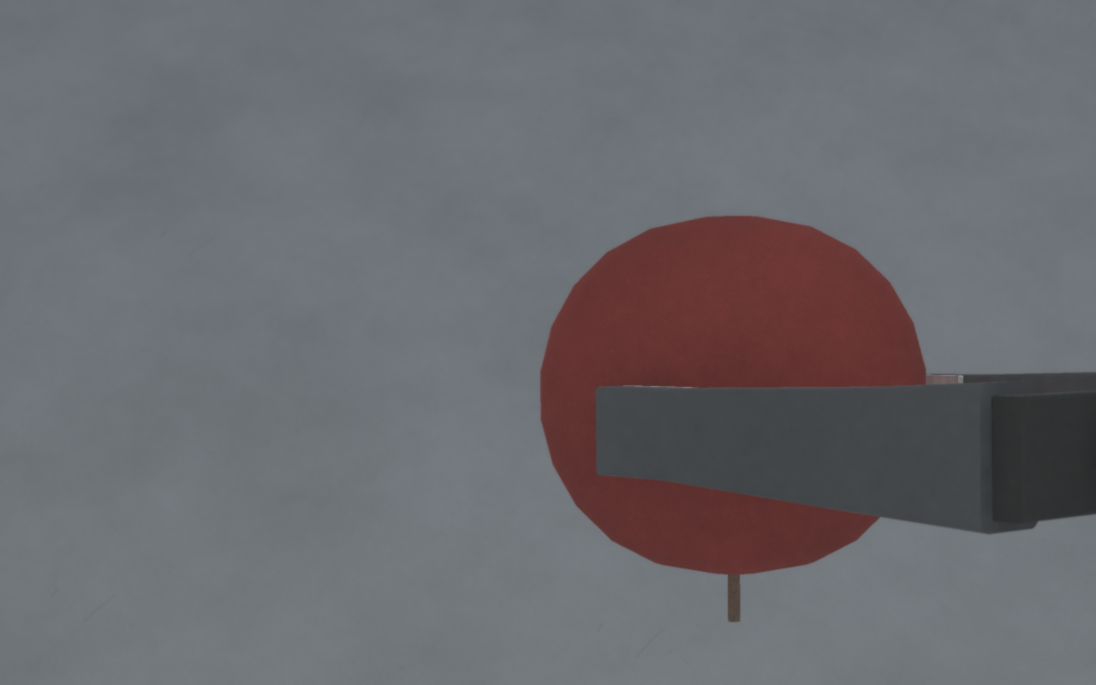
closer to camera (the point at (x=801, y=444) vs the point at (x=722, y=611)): The point at (x=801, y=444).
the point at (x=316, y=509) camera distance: 766 millimeters.
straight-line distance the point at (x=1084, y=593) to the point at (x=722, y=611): 121 millimeters.
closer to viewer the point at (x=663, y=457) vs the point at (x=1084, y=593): The point at (x=663, y=457).
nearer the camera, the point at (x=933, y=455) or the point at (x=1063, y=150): The point at (x=933, y=455).
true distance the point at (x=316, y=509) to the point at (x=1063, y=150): 352 millimeters.
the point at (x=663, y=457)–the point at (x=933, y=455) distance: 73 millimeters.
